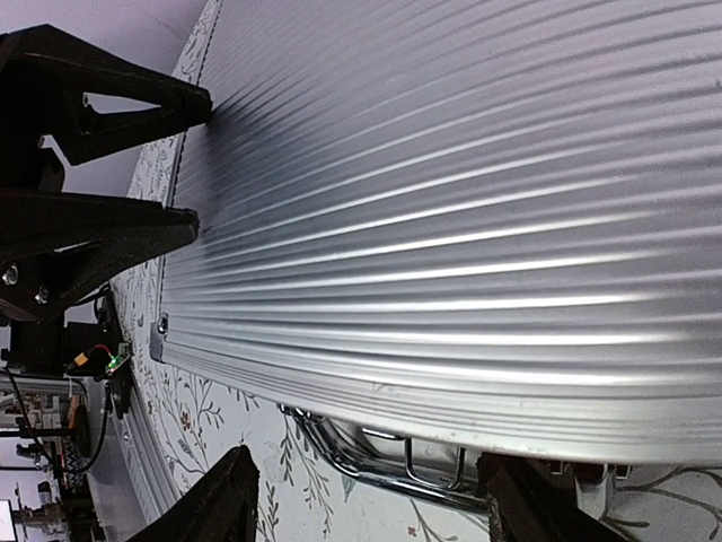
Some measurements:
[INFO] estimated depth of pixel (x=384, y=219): 2.5 inches.
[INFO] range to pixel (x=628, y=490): 2.9 inches.
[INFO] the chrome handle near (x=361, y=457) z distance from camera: 5.2 inches.
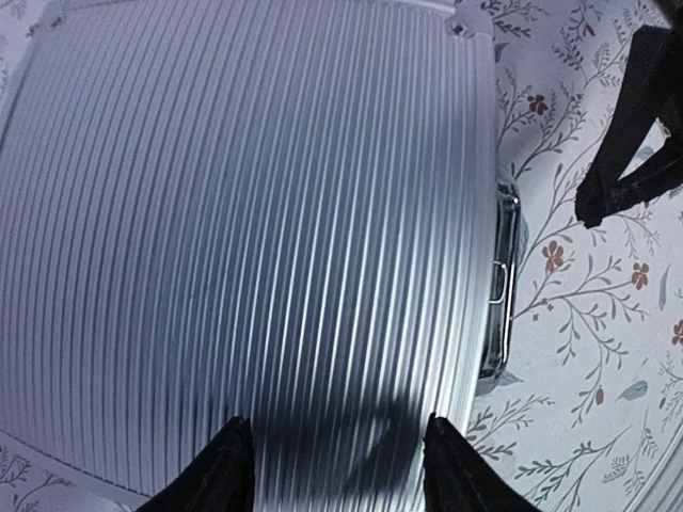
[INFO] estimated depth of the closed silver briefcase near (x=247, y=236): 4.0 inches.
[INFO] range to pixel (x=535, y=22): 7.2 inches.
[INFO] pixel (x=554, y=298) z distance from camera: 6.6 inches.
